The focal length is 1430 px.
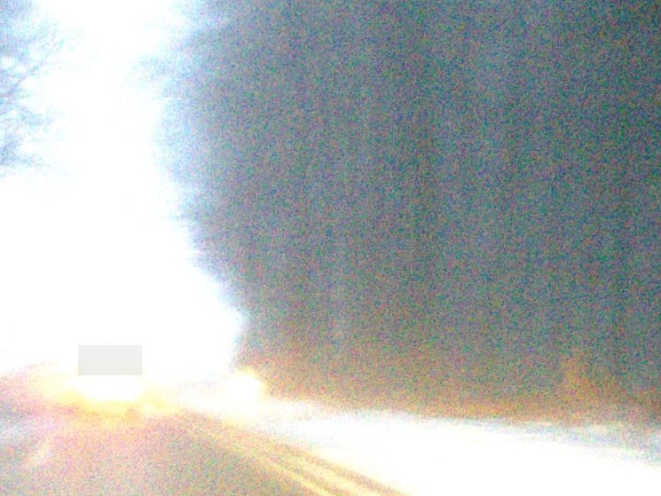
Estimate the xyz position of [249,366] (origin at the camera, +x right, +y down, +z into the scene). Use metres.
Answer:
(-1.58, 2.19, 27.77)

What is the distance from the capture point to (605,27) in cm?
2122

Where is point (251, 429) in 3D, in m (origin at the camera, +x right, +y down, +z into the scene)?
(-1.48, 3.24, 26.66)

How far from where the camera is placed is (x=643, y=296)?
64.8 feet

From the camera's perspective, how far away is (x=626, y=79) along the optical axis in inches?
872

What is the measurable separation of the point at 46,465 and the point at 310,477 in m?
3.51

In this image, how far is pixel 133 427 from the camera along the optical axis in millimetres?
29537

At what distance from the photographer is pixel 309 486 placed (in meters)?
16.2

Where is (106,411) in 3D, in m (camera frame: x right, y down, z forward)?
(-4.64, 3.22, 29.38)

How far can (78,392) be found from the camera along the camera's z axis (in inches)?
1159

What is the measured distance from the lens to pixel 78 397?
29.4 metres

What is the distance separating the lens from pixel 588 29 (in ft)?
70.9

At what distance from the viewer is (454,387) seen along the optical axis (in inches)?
1302
